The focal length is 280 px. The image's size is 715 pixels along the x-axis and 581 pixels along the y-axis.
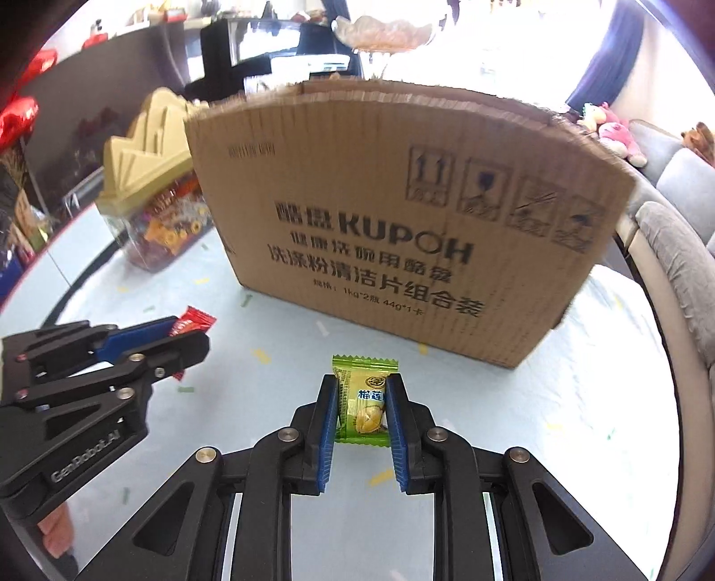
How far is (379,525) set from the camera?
112 mm

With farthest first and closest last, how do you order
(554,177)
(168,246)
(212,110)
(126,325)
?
1. (168,246)
2. (126,325)
3. (212,110)
4. (554,177)

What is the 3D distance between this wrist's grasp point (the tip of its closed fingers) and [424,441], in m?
0.058

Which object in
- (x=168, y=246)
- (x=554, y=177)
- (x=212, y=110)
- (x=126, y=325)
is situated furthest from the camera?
(x=168, y=246)

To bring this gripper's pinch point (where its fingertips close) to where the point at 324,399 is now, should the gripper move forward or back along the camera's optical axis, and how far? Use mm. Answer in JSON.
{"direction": "back", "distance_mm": 34}

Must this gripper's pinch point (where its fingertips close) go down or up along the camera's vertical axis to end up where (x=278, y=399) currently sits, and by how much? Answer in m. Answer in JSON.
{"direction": "down", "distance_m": 0.021}

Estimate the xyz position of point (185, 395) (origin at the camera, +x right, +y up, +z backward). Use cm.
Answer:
(-12.4, -6.2, -15.9)

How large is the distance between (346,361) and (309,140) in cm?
9.8

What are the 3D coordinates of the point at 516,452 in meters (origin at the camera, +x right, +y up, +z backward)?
(0.045, -0.042, -0.063)

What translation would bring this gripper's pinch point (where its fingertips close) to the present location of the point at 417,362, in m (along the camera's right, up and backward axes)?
(0.036, 0.000, -0.049)

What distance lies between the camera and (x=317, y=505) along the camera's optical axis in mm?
120

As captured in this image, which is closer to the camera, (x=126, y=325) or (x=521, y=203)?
(x=521, y=203)

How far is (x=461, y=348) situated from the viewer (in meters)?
0.172

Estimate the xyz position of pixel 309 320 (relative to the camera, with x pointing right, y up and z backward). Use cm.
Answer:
(-3.9, -0.9, -20.2)

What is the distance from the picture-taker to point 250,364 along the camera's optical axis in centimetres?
17.8

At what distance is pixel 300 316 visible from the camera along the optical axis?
0.204 m

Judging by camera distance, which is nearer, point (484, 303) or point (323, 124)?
point (323, 124)

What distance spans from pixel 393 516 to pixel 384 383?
3.12 inches

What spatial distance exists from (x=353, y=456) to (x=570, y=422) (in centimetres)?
15.0

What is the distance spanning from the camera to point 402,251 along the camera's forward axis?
13.0cm

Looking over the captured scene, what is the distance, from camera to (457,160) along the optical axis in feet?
0.279

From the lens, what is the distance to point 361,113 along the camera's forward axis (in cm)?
8.4

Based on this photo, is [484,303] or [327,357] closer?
[484,303]

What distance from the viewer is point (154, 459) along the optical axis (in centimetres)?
12.5

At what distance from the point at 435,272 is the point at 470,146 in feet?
0.214

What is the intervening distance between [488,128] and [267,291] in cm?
18.8

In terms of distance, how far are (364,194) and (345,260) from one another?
0.149 ft
